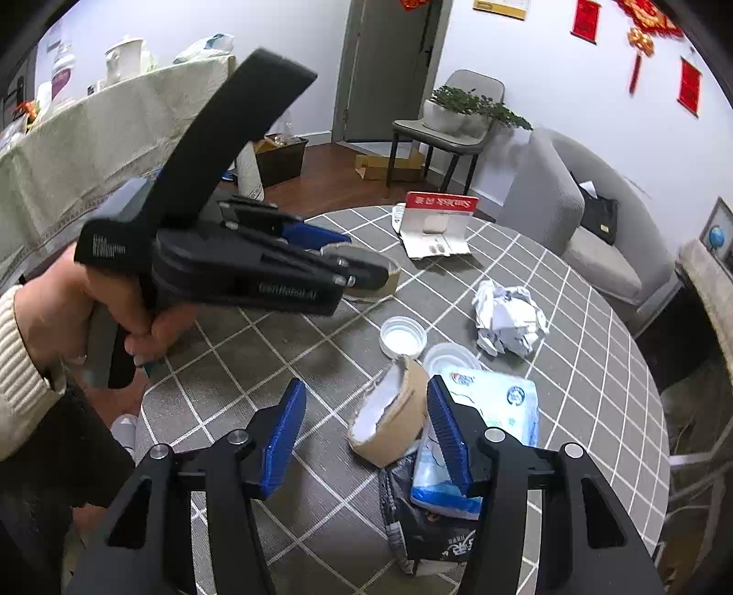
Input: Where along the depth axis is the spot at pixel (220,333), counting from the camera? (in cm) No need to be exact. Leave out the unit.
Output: 17
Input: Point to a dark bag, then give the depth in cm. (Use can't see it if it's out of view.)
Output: (426,527), 10 cm
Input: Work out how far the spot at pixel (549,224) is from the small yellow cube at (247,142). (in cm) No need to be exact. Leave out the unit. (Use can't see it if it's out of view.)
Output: can't see it
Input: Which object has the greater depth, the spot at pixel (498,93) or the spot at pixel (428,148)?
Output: spot at pixel (428,148)
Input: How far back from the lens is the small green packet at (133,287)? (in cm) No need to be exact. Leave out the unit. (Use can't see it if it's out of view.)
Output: can't see it
